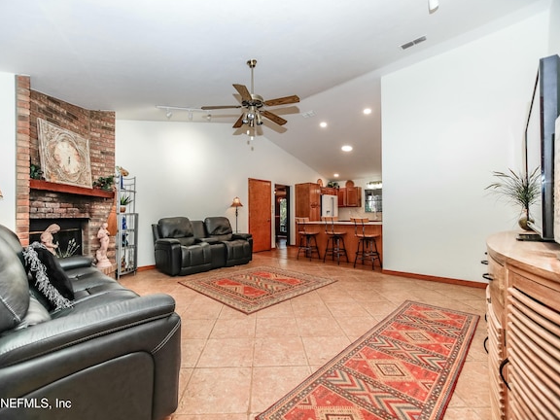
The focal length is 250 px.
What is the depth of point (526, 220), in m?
1.929
